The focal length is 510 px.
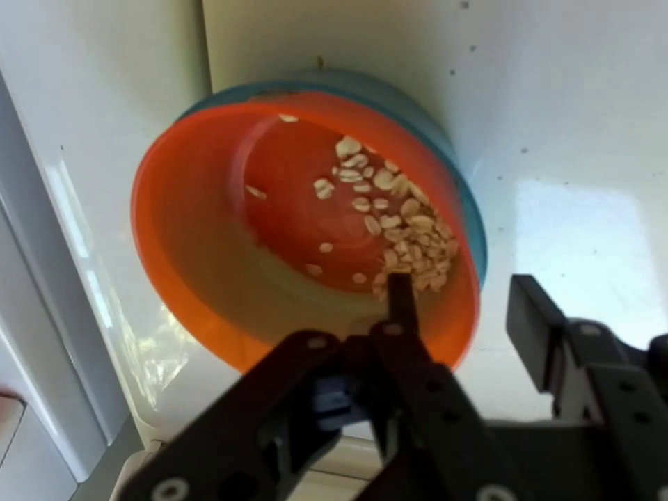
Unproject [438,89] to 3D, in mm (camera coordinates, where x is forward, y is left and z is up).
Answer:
(180, -37, 57)

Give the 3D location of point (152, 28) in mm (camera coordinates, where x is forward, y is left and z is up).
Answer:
(194, 67, 82)

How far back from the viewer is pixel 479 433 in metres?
0.081

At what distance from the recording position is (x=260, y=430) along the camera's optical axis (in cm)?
9.2

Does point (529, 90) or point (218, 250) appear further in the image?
point (218, 250)

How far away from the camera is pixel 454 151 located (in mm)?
193

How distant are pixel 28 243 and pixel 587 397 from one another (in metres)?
0.341

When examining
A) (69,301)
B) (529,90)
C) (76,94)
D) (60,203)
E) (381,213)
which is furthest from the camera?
(69,301)

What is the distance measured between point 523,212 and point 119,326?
240 mm

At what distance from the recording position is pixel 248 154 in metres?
0.194

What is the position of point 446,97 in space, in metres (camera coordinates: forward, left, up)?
(0.181, -0.040, 0.055)

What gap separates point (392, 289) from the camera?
0.152 m

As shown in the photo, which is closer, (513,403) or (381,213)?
(381,213)

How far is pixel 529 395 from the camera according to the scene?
272 millimetres

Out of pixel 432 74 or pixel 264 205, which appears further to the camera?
pixel 264 205

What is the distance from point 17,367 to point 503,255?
1.099ft

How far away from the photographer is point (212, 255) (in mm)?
205

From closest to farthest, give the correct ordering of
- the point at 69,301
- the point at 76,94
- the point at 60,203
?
1. the point at 76,94
2. the point at 60,203
3. the point at 69,301

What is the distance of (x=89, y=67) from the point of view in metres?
0.209

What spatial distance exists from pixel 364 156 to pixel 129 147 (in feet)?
0.361

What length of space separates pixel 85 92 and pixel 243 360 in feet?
0.419

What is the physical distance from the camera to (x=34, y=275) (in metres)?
0.348

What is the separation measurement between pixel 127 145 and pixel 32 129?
0.044m
